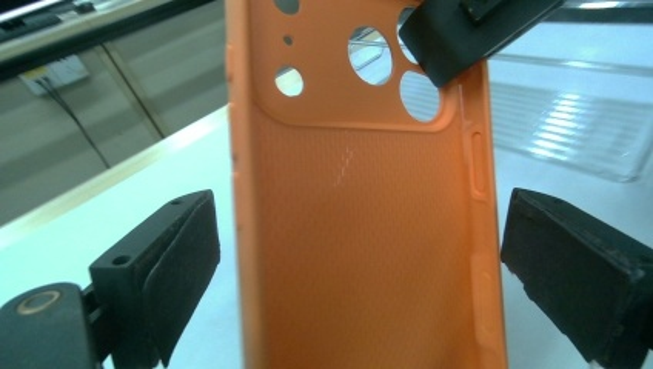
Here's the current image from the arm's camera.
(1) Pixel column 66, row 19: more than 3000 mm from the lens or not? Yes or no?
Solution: no
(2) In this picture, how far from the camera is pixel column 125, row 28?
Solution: Somewhere near 119.9 cm.
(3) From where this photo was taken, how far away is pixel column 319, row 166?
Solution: I'd say 9.0 cm.
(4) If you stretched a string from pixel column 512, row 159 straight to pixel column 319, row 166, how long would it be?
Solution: Around 20.9 cm.
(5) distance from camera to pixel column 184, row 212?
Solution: 7.6 cm or so.
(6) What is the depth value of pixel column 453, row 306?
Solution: About 9.2 cm from the camera.
